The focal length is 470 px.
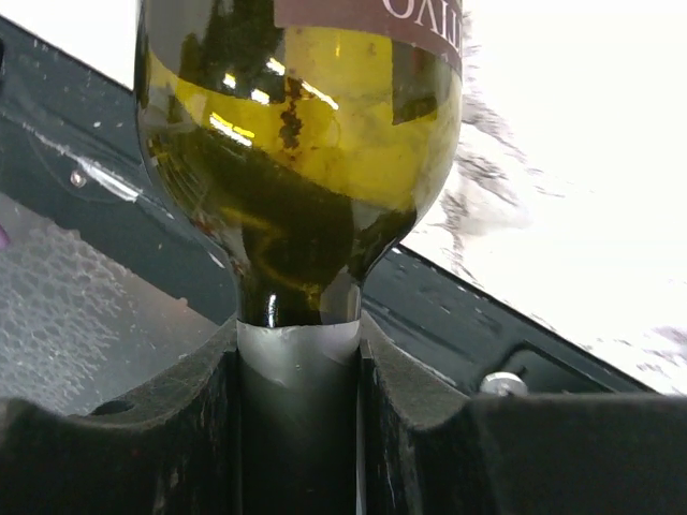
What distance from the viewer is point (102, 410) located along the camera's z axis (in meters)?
0.07

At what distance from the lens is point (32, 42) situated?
31.1 centimetres

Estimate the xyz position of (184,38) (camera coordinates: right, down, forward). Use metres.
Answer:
(-0.029, -0.040, 0.084)

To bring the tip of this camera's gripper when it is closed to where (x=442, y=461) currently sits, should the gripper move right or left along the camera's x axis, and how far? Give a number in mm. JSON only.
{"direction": "right", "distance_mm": 22}

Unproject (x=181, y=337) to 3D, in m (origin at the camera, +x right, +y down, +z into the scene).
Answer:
(-0.127, 0.063, 0.360)

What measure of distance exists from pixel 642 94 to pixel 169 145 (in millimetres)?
247

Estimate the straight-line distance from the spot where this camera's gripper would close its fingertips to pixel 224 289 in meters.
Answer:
0.20

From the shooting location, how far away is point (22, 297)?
38.8 centimetres

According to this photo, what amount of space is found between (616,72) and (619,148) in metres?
0.04

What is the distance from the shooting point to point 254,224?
9.2 centimetres

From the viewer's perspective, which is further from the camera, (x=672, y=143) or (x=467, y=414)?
(x=672, y=143)

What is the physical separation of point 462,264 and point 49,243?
31.6 centimetres

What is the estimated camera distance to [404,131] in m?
0.09

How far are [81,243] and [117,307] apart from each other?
58 mm

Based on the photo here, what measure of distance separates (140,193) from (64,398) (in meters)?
0.23

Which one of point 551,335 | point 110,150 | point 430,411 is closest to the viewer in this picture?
point 430,411

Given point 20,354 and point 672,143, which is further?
point 20,354

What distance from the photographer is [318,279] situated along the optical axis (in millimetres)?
100

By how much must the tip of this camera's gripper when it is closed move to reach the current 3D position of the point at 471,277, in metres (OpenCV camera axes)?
(0.091, -0.007, 0.144)

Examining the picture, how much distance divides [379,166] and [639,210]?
229 mm

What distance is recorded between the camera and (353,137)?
0.279 ft

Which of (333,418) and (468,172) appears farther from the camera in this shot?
(468,172)

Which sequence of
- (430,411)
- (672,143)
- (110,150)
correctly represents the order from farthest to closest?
(110,150) > (672,143) > (430,411)

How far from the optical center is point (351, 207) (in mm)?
91

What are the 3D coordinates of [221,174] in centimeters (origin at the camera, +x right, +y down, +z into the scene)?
(-2.3, -1.6, 8.7)

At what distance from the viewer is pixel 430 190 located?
10.3 cm

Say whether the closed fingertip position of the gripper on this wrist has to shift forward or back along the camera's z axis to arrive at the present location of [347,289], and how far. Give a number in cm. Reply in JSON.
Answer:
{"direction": "back", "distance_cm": 4.4}
